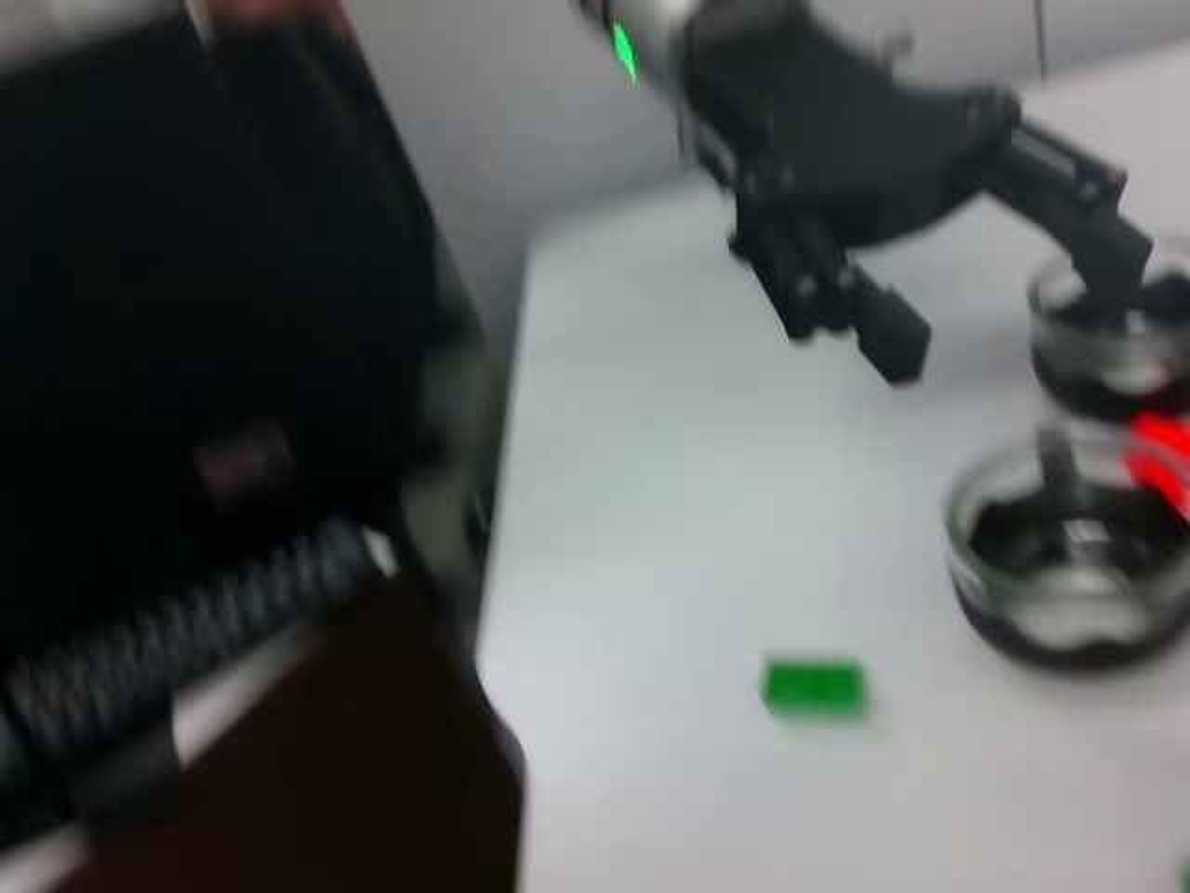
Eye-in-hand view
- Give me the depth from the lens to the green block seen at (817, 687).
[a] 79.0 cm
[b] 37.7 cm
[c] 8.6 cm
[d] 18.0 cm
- b
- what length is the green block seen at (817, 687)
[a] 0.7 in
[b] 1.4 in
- b
